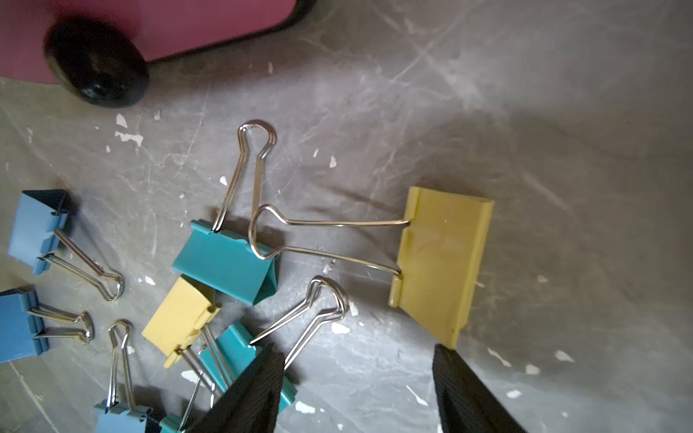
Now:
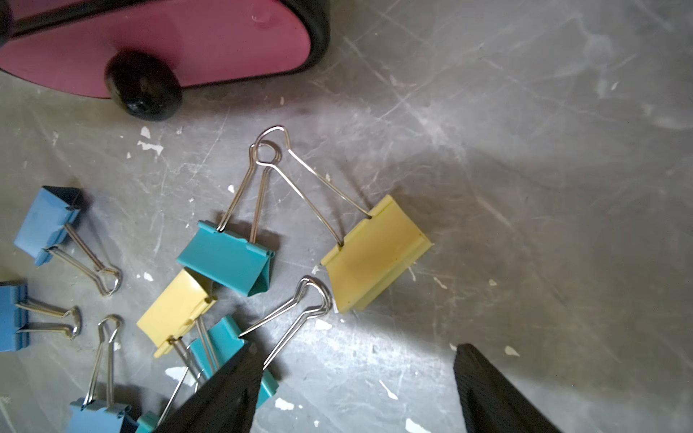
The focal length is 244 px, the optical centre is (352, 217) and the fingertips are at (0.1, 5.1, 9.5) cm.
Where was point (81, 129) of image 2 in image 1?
[54, 122]
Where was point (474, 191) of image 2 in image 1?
[520, 168]
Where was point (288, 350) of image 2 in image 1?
[304, 354]
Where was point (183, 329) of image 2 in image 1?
[189, 339]
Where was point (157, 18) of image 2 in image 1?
out of view
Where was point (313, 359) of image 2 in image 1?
[332, 364]
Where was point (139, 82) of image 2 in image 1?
[90, 59]
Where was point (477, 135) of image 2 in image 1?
[524, 92]
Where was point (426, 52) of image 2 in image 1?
out of view
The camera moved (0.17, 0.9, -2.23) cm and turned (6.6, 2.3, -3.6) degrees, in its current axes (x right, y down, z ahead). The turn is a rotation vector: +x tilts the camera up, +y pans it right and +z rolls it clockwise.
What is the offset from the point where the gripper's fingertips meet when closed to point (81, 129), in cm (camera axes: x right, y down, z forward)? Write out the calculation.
Match in image 1: (54, 122)
Lens distortion: small
Without the rotation = (54, 122) rotated by (-6.6, -2.3, 3.6) degrees = (48, 131)
Disparity in x = 48 − 81 = -33 px
Pixels from centre = 48 − 352 = -304 px
Depth = (focal length × move right − pixels from centre × move ahead) ÷ disparity = (244 × 0.17 − (-304) × (-2.23)) ÷ (-33) = (41.48 − 677.92) ÷ (-33) = -636.44 ÷ (-33) = 19.3 cm
Right of the camera ≈ -21.6 cm
Down from the camera ≈ -6.5 cm
From the fingertips = (right, down, depth) − fingertips = (-21.6, -6.5, 19.3) − (0.1, 5.1, 9.5) = (-21.7, -11.6, 9.8) cm
Is that point where the fingertips would close? no
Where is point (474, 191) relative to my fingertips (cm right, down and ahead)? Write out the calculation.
Match in image 1: (520, 168)
Lens distortion: small
Without the rotation = (520, 168) rotated by (-6.6, -2.3, 3.6) degrees = (506, 207)
Disparity in x = 506 − 474 = 32 px
Pixels from centre = 506 − 352 = 154 px
Depth = (focal length × move right − pixels from centre × move ahead) ÷ disparity = (244 × 0.17 − 154 × (-2.23)) ÷ 32 = (41.48 − (-343.42)) ÷ 32 = 384.9 ÷ 32 = 12.0 cm
Right of the camera = (x − centre x) × depth ÷ focal length = (474 − 352) × 12.0 ÷ 244 = 6.0 cm
Down from the camera = (y − centre y) × depth ÷ focal length = (191 − 217) × 12.0 ÷ 244 = -1.3 cm
From the fingertips = (right, down, depth) − fingertips = (6.0, -1.3, 12.0) − (0.1, 5.1, 9.5) = (5.9, -6.4, 2.5) cm
Is that point where the fingertips would close? no
